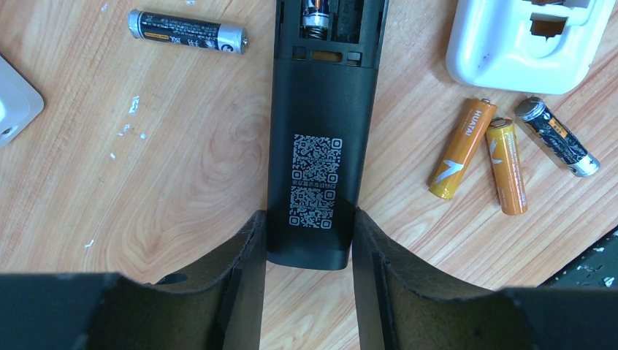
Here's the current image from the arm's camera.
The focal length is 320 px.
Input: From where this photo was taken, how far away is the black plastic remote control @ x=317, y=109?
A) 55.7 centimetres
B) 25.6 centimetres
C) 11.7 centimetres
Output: C
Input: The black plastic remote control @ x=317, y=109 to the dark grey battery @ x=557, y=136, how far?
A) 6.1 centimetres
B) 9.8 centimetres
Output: B
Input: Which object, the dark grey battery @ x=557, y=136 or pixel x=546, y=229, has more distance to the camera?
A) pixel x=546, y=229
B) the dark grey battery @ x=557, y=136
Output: A
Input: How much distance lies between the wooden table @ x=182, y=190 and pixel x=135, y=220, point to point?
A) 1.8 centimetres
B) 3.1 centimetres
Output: B
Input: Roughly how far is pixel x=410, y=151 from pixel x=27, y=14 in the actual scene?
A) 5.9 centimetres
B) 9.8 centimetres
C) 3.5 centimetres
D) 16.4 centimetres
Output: D
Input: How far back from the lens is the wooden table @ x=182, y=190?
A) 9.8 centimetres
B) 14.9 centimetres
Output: B
